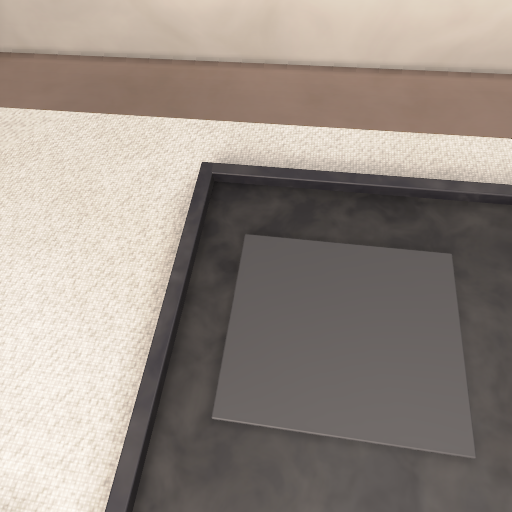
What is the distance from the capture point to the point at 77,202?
0.502 meters

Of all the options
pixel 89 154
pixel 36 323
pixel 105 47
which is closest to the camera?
pixel 36 323

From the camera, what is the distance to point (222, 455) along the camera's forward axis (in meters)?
0.332

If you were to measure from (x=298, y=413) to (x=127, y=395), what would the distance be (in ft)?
0.567

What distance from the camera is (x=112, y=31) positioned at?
1.746 m

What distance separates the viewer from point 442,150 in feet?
1.687

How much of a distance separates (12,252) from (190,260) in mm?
240

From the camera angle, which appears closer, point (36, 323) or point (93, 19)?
point (36, 323)

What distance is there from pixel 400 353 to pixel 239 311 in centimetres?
16.2

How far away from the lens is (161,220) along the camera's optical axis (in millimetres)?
481

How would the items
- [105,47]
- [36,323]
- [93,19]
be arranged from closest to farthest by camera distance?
[36,323] → [93,19] → [105,47]

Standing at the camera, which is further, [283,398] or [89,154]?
[89,154]

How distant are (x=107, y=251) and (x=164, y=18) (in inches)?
63.04

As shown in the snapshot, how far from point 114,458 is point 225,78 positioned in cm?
171.9

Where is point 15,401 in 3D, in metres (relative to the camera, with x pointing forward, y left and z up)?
(0.382, 0.245, -0.148)

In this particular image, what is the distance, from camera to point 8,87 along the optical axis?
70.43 inches

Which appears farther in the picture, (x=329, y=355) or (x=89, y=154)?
(x=89, y=154)

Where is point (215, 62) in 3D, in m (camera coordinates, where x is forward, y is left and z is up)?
(1.802, 0.194, 0.928)

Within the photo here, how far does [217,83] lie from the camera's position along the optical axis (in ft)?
5.665

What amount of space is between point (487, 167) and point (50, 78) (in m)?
1.983

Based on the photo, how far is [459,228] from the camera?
431mm

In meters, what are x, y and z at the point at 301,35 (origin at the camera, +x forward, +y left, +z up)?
(1.638, -0.198, 0.961)

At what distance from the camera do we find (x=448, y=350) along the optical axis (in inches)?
14.16
